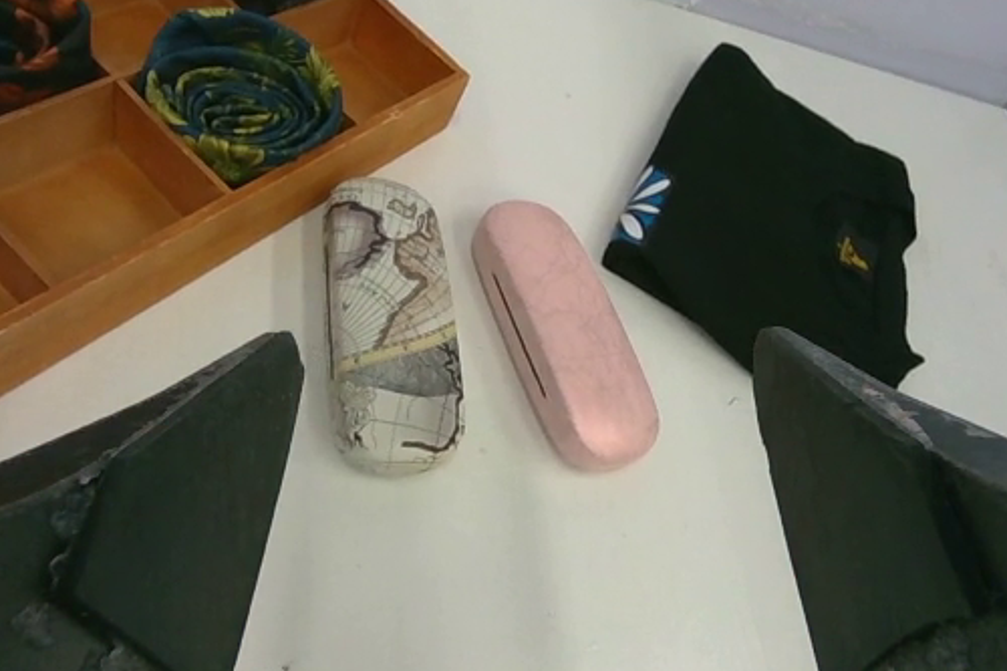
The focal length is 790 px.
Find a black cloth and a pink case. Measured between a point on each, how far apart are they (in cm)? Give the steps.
Black cloth: at (762, 218), depth: about 54.3 cm
Pink case: at (574, 359), depth: about 39.6 cm
Gap across the image: about 15.6 cm
Depth gap = 54.3 - 39.6 = 14.7 cm
Distance = sqrt(gap across the image^2 + depth gap^2) = sqrt(15.6^2 + 14.7^2) = 21.4 cm
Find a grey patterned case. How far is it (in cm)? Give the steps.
Location: (391, 327)
Edge pixels: (329, 330), (454, 322)
Apparent size = sqrt((454 - 329)^2 + (330 - 322)^2) = 125 px
Real size: about 6.0 cm
Distance from the camera = focal length * real size / apparent size = 790 * 6.0 / 125 = 37.9 cm
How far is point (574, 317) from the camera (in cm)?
41.0
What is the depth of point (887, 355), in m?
0.520
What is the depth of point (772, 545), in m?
0.423
